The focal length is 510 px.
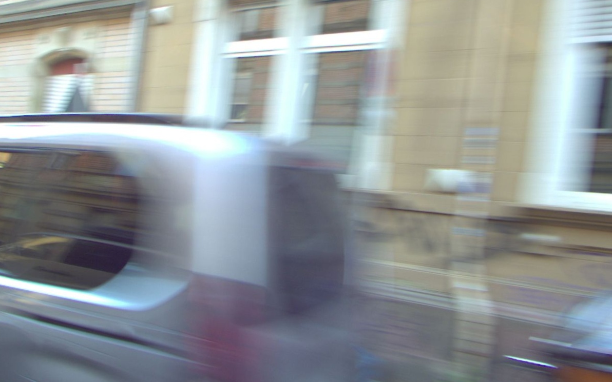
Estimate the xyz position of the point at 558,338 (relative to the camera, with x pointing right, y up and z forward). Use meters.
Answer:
(2.06, -1.18, 4.38)

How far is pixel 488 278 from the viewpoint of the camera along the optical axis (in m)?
4.76

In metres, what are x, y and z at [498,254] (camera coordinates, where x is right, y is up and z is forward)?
(1.71, -0.56, 4.76)

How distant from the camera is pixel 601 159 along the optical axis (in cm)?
945

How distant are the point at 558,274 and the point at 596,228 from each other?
1.50 ft

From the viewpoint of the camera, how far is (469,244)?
15.8 ft

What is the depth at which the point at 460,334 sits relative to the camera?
452 centimetres

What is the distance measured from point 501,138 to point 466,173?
46 cm

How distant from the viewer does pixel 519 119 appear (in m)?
4.84

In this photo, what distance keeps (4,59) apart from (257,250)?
27.5 ft

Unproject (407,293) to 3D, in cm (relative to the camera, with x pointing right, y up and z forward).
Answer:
(94, -93, 481)

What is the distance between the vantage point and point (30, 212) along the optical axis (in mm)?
1863

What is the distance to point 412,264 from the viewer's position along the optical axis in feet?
16.1

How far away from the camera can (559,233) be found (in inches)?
180

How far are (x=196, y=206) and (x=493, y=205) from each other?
393cm

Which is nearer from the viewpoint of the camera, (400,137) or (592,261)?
(592,261)

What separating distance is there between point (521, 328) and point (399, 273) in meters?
1.09

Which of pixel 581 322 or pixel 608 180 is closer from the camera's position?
pixel 581 322

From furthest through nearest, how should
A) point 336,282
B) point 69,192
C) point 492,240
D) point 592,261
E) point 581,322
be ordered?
1. point 492,240
2. point 592,261
3. point 581,322
4. point 336,282
5. point 69,192

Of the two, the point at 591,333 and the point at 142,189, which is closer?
the point at 142,189

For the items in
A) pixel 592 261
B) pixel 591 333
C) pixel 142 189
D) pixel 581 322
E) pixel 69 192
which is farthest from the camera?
pixel 592 261

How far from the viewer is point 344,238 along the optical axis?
232cm

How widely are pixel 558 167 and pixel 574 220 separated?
0.48m
